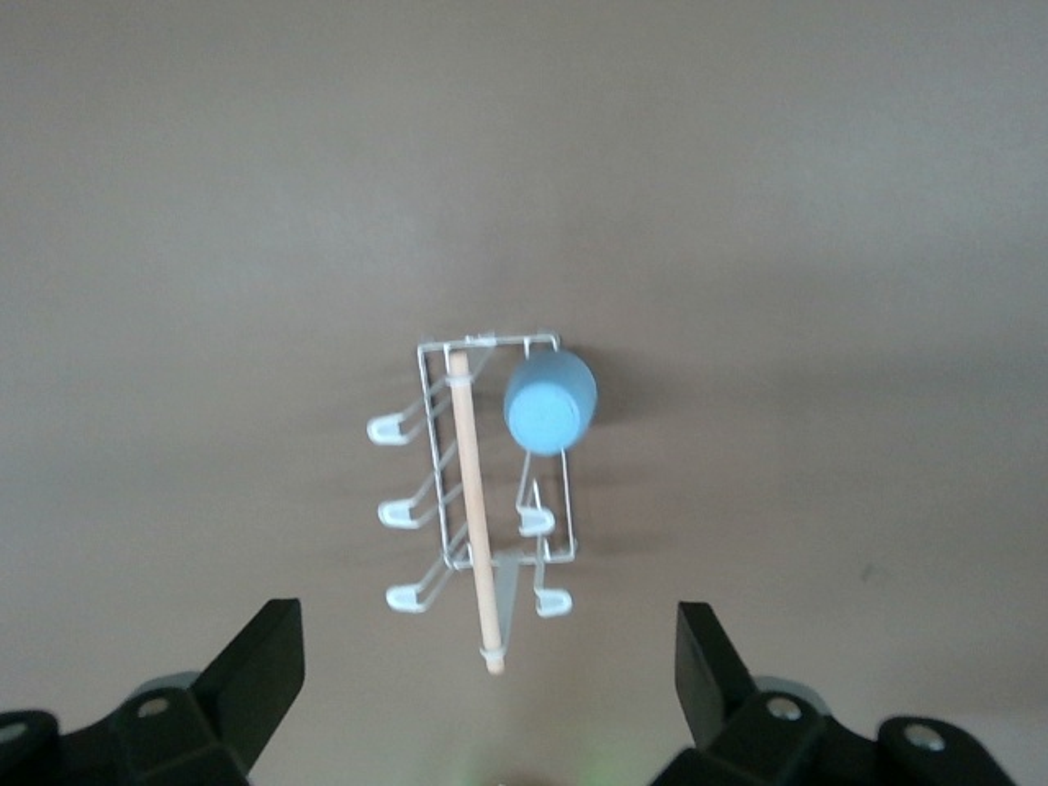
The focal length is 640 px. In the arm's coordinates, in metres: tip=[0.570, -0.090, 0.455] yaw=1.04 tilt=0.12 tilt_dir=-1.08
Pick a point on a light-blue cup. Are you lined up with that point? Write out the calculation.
Light-blue cup: at (552, 402)
Spot straight below the gripper: (540, 409)
Gap right in the picture ≈ 0.009 m
Gap up in the picture ≈ 0.005 m
Picture right, in the arm's axes = (cos(yaw), sin(yaw)) = (cos(1.04), sin(1.04)) = (0.506, 0.862)
Picture up, in the arm's axes = (-sin(yaw), cos(yaw)) = (-0.862, 0.506)
Move = gap right · picture right + gap up · picture up = 0.009 · (0.506, 0.862) + 0.005 · (-0.862, 0.506) = (0.000, 0.010) m
Target = tip + move = (0.570, -0.090) + (0.000, 0.010) = (0.570, -0.080) m
Distance to move = √(0.000² + 0.010²) = 0.010 m
Lined up (within 0.02 m)? 0.010 < 0.02, so yes
